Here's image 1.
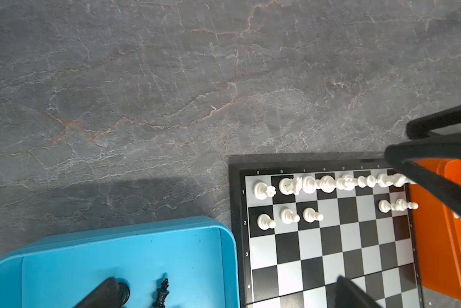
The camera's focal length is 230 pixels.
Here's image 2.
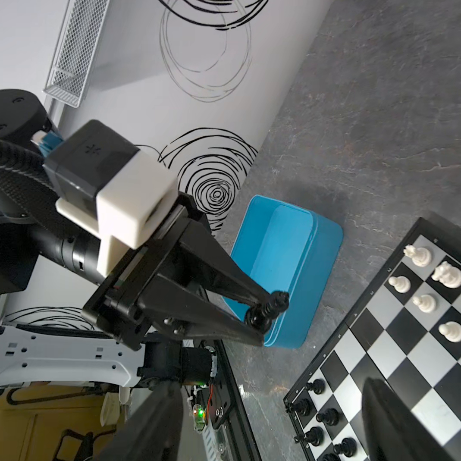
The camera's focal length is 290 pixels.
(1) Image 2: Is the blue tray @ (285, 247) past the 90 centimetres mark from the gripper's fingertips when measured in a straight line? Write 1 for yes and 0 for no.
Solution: 0
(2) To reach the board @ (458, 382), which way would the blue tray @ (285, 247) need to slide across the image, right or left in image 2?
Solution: right
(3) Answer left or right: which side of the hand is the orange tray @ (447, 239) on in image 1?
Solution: right
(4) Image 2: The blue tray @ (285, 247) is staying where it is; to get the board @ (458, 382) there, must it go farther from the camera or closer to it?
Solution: farther
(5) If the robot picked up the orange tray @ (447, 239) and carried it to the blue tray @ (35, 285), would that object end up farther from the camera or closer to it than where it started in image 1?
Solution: closer
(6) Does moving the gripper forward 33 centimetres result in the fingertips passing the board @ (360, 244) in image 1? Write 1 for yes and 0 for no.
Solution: 1
